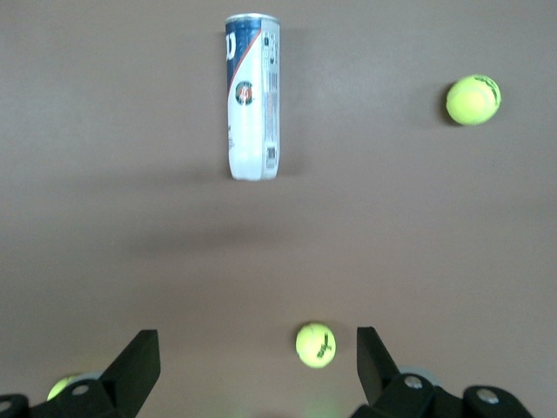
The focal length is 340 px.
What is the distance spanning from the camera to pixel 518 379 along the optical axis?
0.63 meters

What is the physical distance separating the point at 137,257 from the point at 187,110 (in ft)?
0.86

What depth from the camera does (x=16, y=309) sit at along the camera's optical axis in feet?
1.99

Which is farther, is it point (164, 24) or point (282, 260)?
point (282, 260)

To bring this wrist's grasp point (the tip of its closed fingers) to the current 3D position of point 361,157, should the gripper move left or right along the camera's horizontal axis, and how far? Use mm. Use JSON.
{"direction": "right", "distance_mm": 137}

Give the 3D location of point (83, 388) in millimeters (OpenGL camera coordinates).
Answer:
(-61, -55, -103)

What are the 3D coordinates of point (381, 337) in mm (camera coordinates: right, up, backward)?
(183, -230, -608)

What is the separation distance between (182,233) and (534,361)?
679 millimetres

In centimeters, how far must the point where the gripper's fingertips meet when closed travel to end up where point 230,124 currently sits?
35.1

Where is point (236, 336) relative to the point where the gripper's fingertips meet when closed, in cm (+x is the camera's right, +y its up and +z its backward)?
(-7.0, -17.0, -44.9)

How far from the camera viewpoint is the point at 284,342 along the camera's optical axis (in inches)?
24.18

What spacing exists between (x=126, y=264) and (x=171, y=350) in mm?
184

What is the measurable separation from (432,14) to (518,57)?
0.14 meters

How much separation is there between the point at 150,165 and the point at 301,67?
0.28 metres

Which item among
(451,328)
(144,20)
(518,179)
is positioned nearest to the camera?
(144,20)

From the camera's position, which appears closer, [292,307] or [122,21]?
[122,21]

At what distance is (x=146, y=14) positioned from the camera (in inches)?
18.86

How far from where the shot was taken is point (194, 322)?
0.61 meters

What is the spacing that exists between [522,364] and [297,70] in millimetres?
659

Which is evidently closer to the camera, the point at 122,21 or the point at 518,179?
the point at 122,21

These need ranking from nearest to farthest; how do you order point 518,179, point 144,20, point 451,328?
point 144,20, point 518,179, point 451,328

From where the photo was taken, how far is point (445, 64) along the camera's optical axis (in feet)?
1.60

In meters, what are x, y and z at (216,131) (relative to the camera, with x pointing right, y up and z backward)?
(-0.100, 0.121, -0.521)

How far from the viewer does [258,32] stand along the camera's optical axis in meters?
0.42

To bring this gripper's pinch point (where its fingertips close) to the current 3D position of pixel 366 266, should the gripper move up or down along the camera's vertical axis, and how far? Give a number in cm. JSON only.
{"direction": "down", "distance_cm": 3.5}

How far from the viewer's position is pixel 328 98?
50.6 cm

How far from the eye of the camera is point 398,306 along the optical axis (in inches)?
23.28
